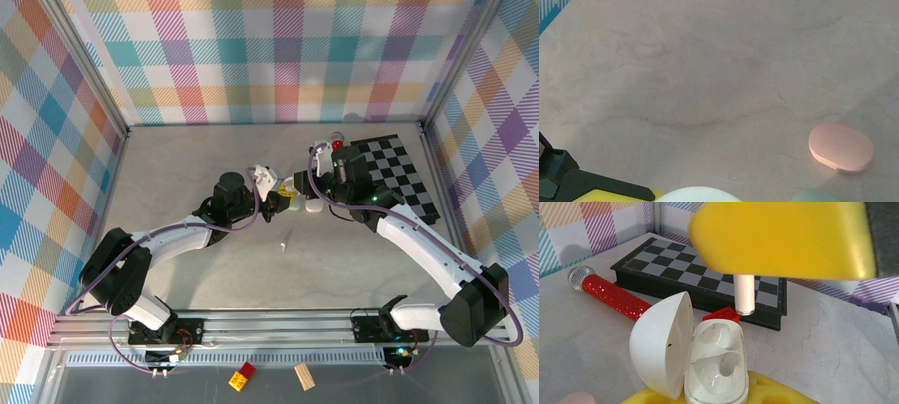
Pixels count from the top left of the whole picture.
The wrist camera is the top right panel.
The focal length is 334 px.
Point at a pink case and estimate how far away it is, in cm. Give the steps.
Location: (841, 147)
Endpoints: (833, 168), (847, 126)
Size in pixels = sqrt((847 - 833)^2 + (168 - 126)^2) = 44 px
Real size ≈ 4.4 cm
Distance from the camera = focal length * real size / size in pixels = 334 * 4.4 / 44 = 33.4 cm
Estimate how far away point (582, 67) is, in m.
0.572
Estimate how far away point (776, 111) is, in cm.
39.2
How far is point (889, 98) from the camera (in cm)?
35.1
